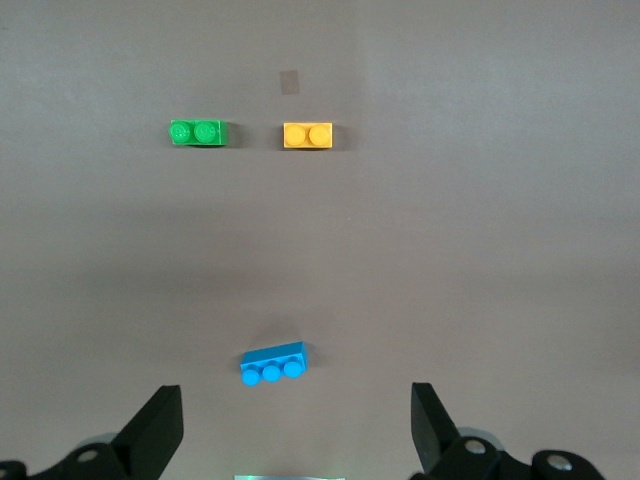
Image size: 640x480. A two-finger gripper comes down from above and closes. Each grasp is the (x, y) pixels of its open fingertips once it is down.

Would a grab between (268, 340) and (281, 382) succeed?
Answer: Yes

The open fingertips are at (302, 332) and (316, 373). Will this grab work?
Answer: No

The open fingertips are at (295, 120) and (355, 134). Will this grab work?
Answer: No

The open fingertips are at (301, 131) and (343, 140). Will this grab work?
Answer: No

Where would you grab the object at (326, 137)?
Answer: [[308, 117], [308, 154]]

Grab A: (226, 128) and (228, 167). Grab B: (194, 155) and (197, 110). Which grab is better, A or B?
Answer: B

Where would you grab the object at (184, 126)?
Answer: [[199, 113], [202, 152]]

